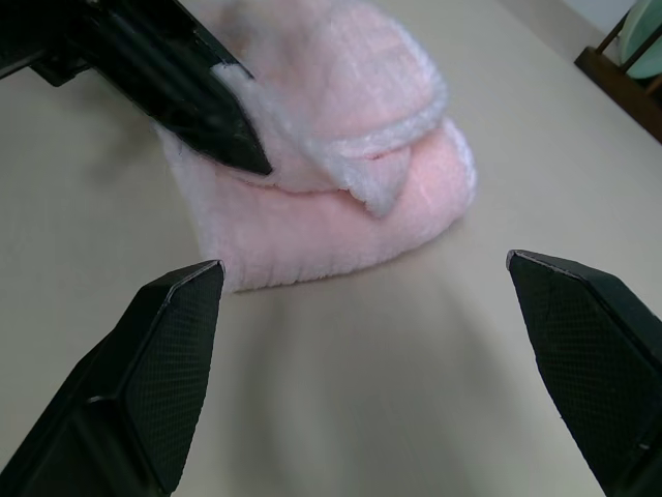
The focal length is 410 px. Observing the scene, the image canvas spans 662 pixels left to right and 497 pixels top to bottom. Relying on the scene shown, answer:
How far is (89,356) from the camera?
62 millimetres

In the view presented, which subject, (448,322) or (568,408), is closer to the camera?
(568,408)

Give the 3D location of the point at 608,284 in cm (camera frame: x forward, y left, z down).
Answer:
(7.2, -5.1, 0.6)

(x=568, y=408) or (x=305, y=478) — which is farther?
(x=305, y=478)

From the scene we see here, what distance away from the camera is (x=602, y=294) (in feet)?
0.229

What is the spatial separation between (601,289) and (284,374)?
0.104m

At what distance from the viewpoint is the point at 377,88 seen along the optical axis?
0.566 feet

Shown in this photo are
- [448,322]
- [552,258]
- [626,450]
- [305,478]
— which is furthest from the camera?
[448,322]

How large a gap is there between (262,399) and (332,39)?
0.504 ft

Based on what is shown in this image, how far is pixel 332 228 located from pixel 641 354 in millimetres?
121

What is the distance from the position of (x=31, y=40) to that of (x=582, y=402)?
0.167 m

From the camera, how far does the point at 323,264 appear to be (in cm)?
16.7

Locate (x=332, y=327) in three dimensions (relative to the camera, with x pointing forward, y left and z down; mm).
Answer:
(158, -3, 31)

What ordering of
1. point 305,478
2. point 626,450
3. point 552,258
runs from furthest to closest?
point 305,478, point 552,258, point 626,450

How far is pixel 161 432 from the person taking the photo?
0.065m

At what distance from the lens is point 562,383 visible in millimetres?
80

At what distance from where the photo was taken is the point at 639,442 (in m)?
0.060

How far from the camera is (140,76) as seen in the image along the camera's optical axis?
0.132m

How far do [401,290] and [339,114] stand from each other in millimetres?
80

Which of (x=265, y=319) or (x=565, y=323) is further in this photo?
(x=265, y=319)

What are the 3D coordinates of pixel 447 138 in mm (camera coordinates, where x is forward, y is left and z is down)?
(193, -57, -52)

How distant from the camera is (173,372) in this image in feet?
0.230

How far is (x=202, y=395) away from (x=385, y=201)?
0.111m
